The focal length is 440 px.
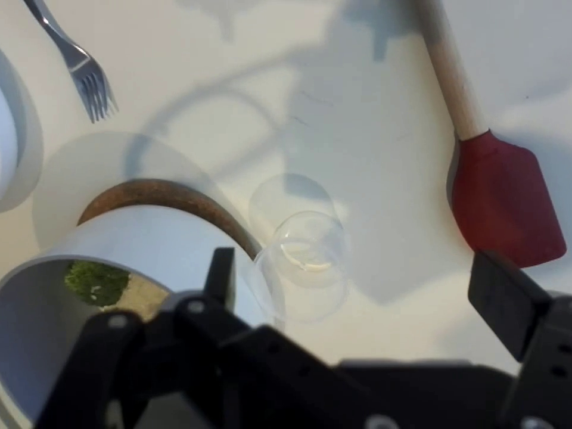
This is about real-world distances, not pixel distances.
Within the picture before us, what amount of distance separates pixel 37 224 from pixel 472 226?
0.387 m

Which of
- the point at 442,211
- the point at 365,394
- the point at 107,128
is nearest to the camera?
the point at 365,394

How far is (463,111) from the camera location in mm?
299

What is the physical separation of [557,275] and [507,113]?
133 millimetres

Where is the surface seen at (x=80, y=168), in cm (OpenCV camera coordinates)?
(-18.2, -4.1, 38.0)

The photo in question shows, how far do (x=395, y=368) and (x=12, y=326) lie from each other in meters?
0.331

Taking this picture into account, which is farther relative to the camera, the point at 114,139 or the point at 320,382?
the point at 114,139

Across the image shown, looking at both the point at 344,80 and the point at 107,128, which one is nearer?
the point at 344,80

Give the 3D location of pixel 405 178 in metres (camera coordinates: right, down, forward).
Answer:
(0.090, -0.027, 0.334)

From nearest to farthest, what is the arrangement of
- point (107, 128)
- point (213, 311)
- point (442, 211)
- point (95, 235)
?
1. point (213, 311)
2. point (95, 235)
3. point (442, 211)
4. point (107, 128)

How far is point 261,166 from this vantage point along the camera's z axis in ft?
1.148

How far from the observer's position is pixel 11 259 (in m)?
0.439

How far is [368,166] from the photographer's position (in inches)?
13.19

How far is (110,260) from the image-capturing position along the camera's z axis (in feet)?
0.853

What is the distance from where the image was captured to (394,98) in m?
0.314

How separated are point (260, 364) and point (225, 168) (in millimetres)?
282

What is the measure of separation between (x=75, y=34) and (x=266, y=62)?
0.153 meters

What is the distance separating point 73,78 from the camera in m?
0.347

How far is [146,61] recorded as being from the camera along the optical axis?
1.095ft

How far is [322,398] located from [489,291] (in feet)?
0.310

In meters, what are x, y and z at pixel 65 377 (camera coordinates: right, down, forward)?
(-0.045, 0.033, 0.087)

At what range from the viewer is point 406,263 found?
360 millimetres

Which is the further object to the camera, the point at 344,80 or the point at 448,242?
the point at 448,242
